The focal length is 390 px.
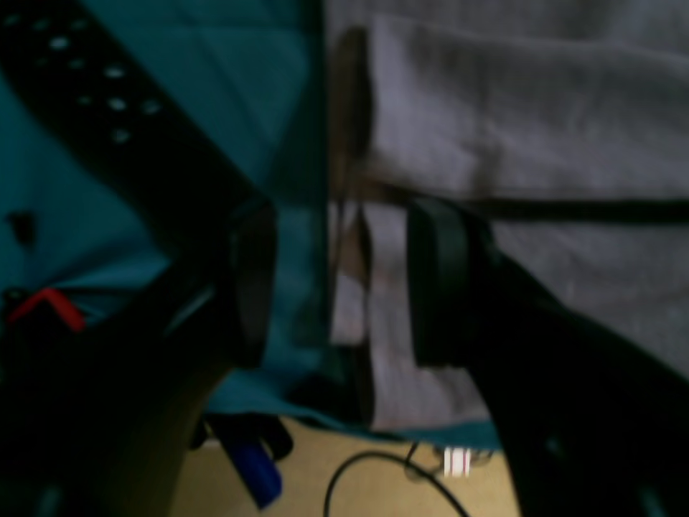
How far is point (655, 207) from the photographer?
0.560 feet

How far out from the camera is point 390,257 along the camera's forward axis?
0.584 feet

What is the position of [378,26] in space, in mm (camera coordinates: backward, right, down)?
(-171, 15, -101)

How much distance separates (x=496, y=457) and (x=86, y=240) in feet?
0.740

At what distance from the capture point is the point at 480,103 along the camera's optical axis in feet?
0.565

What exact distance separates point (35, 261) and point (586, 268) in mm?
265

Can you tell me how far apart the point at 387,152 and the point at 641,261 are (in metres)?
0.126

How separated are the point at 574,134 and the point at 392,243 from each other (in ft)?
0.308

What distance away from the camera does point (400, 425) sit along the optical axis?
0.548ft

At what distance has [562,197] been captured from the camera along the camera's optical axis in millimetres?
173

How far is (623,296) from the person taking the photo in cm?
17.5

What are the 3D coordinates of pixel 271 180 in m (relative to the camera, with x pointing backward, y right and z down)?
(-0.184, -0.034, -0.036)

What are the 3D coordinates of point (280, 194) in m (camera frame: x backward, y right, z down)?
(-0.184, -0.030, -0.030)

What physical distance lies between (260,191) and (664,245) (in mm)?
187

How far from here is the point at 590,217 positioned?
17.3cm

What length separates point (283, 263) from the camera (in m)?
0.187

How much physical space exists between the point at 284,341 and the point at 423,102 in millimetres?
127

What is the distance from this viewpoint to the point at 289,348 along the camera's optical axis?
0.189m
